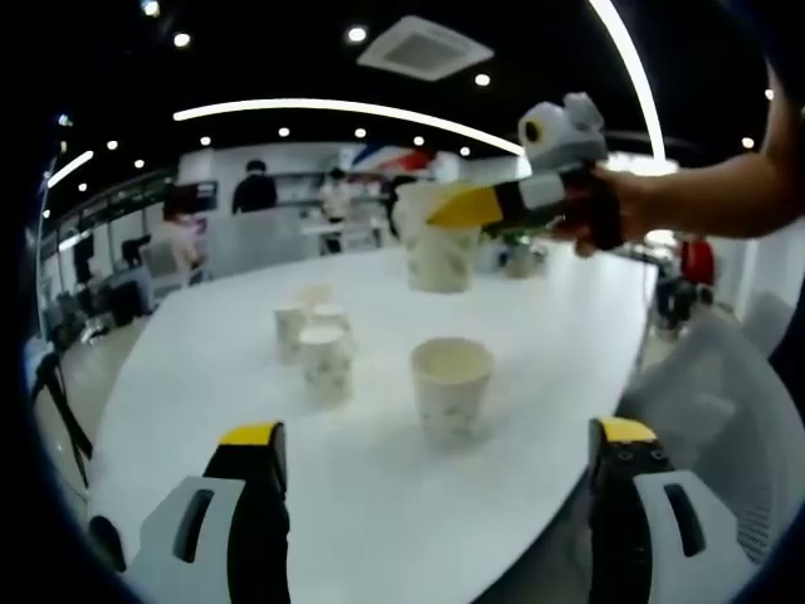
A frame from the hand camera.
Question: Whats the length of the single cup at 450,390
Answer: 89 millimeters.

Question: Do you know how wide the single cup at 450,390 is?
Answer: 58 millimeters.

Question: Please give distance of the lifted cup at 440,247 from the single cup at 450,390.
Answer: 108 millimeters.

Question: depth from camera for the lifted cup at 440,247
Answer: 191 millimeters.

